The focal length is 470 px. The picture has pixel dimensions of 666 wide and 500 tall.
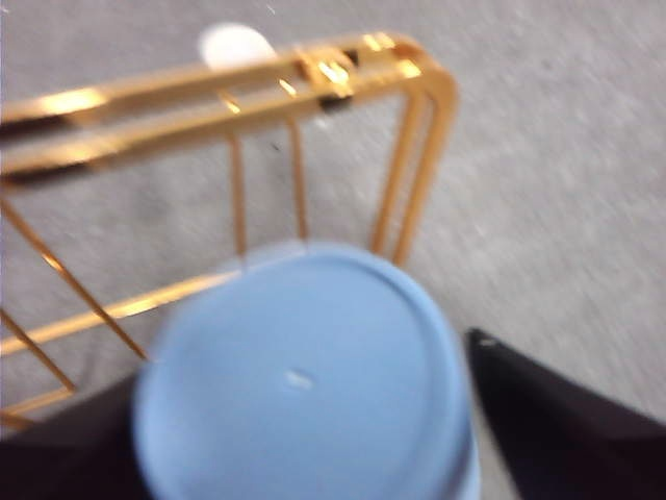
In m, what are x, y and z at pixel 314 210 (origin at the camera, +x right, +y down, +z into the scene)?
(-0.016, -0.025, 0.291)

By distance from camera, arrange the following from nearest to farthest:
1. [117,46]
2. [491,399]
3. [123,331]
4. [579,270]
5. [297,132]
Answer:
[491,399] < [123,331] < [579,270] < [297,132] < [117,46]

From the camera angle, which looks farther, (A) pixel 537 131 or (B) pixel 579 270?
(A) pixel 537 131

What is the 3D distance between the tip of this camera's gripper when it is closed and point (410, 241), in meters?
0.16

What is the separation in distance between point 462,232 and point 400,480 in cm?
22.8

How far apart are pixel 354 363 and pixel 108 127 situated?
30.1 cm

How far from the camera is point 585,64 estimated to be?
1.257 ft

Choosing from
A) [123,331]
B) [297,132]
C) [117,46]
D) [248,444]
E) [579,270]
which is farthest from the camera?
[117,46]

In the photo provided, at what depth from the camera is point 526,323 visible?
25.7 cm

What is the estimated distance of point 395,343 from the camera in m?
0.09

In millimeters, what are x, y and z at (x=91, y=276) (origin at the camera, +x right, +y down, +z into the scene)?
(-136, 14, 258)

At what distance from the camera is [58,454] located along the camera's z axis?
0.07 metres

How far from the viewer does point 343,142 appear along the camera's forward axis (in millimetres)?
325

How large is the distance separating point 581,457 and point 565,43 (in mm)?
405

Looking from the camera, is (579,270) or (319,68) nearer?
(319,68)

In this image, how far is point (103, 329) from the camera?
24.3 cm

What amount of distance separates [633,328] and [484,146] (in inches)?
5.79

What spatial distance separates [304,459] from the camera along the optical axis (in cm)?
7.6

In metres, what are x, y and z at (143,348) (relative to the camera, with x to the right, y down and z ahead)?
(-0.099, 0.049, 0.238)

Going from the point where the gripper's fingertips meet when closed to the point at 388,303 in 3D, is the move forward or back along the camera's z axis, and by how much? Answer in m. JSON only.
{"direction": "back", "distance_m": 0.042}

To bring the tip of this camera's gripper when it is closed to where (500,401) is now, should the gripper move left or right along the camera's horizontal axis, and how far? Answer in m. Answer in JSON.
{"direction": "right", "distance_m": 0.038}

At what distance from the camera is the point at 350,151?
0.32 metres

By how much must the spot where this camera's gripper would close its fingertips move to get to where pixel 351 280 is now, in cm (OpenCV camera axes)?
(0.2, -2.1, -4.0)

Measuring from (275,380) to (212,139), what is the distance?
50 millimetres

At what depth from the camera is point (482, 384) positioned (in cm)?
12.1

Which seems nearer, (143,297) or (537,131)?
(143,297)

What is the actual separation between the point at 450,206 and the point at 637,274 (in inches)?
4.48
